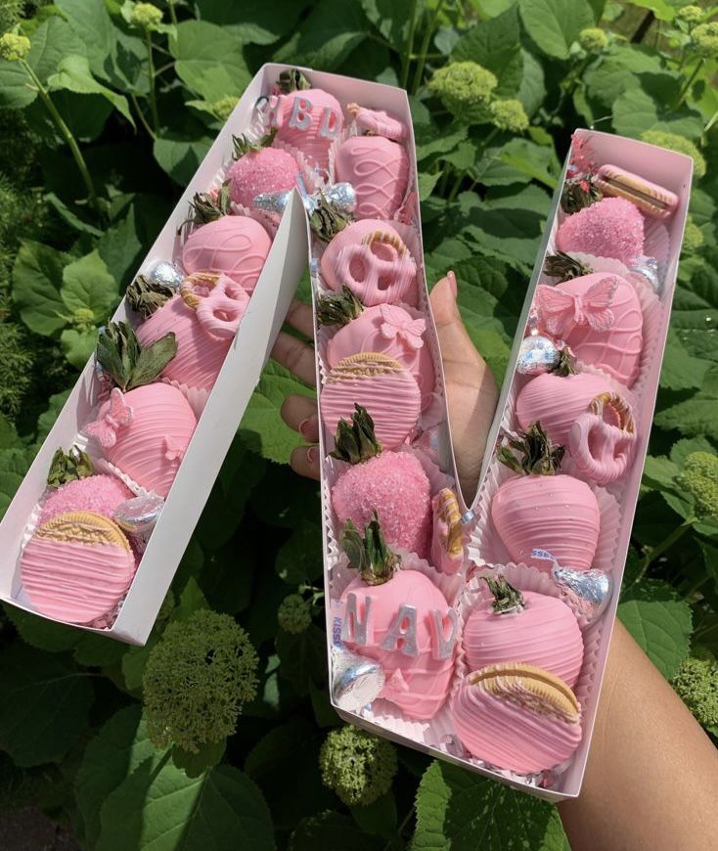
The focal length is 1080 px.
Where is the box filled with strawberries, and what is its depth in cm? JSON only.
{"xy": [553, 458], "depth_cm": 48.4}
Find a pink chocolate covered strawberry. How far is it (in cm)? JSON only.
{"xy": [399, 623], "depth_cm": 43.7}
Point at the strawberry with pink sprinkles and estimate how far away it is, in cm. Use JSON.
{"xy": [605, 231], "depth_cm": 54.9}
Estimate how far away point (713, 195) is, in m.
0.670
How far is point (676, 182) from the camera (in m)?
0.572
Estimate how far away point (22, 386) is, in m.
0.639
